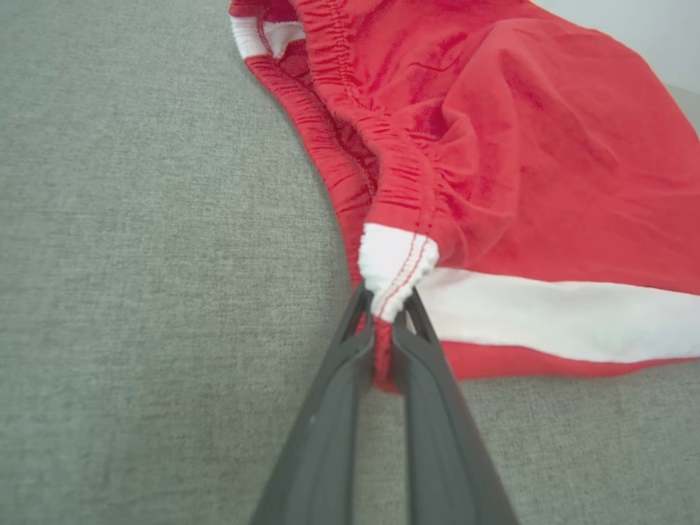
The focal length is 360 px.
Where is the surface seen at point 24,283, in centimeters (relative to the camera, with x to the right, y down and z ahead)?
(-9.2, 0.6, 10.2)

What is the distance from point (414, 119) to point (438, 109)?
0.011 metres

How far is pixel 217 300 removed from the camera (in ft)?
0.363

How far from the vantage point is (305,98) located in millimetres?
152

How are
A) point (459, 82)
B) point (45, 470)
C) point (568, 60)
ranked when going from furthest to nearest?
1. point (568, 60)
2. point (459, 82)
3. point (45, 470)

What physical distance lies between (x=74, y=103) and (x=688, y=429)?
0.271 m

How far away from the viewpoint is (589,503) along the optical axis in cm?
10.5

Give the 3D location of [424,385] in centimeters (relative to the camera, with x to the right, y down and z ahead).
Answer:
(1.4, 2.4, 6.8)

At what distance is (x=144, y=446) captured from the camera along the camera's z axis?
0.093 meters

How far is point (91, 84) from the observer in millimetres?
141

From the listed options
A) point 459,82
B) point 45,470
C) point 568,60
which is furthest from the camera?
point 568,60

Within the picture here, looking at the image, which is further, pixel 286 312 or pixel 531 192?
pixel 531 192

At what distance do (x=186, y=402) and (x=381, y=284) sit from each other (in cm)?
6.2

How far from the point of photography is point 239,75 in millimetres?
162

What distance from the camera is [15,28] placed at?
0.152 m

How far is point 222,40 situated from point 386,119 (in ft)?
0.342

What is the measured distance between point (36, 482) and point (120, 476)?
0.062 feet

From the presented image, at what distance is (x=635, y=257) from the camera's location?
0.153 metres

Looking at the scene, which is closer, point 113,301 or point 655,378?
point 113,301

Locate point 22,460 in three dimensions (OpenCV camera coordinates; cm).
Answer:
(-7.9, 4.8, 8.7)

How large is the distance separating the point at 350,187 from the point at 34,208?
0.331 ft

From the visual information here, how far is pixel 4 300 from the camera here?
0.100 m

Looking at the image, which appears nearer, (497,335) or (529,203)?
(497,335)
